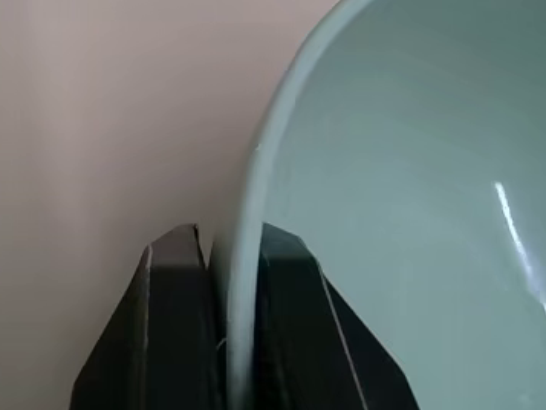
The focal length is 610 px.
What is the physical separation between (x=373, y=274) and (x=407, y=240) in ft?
0.036

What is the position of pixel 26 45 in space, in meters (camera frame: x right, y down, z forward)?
(-0.063, -0.041, 0.146)

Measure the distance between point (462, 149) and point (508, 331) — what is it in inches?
1.68

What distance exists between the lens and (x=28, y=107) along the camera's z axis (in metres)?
0.142

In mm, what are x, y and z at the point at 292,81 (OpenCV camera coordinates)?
(2, -15, 74)

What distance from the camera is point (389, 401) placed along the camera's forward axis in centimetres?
6.4

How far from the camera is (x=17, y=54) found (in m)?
0.145

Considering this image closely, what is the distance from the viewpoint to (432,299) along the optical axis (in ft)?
0.453

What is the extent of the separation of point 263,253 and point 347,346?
0.015 metres

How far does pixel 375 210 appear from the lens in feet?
0.427

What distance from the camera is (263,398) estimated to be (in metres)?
0.065

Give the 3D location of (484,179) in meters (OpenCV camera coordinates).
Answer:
(0.046, -0.006, 0.141)

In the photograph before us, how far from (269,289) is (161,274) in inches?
0.50

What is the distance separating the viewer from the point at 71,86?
0.147 meters

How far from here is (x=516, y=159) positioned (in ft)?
0.461

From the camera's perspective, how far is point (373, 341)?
69 millimetres
